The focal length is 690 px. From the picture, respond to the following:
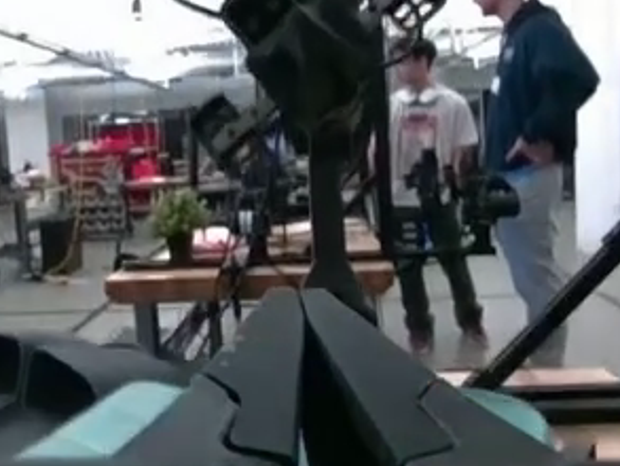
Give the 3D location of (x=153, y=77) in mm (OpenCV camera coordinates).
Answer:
(-1285, -1274, 5470)

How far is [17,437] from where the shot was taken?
0.368 m

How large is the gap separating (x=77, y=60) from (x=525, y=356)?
527.9cm

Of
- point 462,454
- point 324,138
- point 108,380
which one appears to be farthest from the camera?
point 324,138

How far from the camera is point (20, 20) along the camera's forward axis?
5.222m

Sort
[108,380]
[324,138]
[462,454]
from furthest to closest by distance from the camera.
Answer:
[324,138]
[108,380]
[462,454]

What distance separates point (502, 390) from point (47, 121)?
17.530ft

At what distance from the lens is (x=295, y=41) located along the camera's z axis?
0.468m

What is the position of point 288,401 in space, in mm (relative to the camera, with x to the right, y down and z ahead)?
(-2, 17, 69)

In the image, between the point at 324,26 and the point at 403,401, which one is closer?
the point at 403,401

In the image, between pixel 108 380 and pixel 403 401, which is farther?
pixel 108 380

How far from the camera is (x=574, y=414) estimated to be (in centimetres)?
79.3

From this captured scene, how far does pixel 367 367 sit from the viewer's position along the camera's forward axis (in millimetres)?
78

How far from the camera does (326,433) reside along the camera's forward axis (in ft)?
0.276

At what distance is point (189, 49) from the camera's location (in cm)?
545.1

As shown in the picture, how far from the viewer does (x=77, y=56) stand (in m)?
5.318

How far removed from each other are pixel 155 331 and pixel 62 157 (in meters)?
3.716

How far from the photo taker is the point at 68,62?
5.375 meters

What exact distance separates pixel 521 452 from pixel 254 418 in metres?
0.024

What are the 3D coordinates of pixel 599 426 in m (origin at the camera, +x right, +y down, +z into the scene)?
(0.311, 0.208, 0.778)

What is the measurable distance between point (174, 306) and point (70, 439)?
1.777 m
